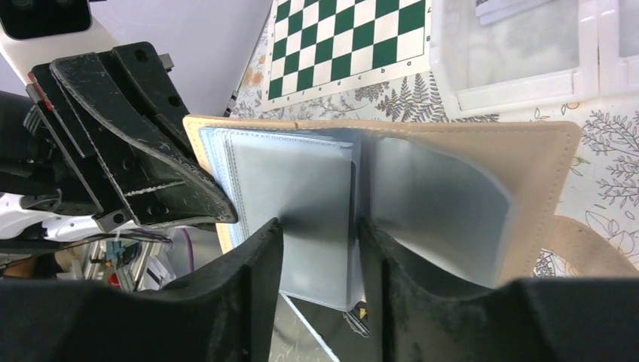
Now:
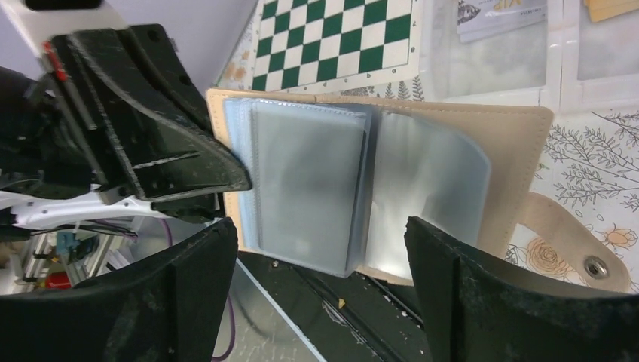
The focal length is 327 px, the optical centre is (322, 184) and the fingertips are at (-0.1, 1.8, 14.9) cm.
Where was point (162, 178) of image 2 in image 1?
[157, 203]
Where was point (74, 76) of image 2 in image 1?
[60, 106]
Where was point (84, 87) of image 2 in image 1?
[70, 116]
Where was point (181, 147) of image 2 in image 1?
[170, 174]
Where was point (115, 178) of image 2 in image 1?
[113, 203]
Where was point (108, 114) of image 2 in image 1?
[95, 142]
